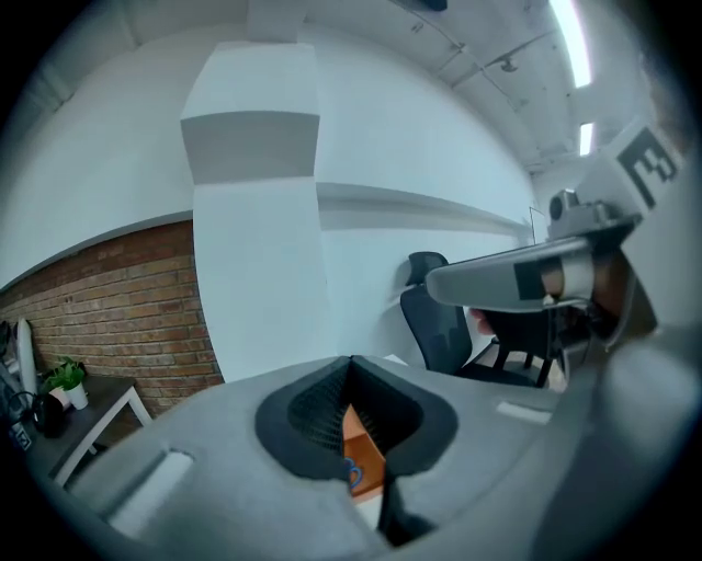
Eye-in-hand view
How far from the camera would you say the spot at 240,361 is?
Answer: Around 17.7 inches
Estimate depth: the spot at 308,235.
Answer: Around 20.7 inches
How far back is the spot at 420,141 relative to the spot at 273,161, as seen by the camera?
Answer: Around 13.4 inches
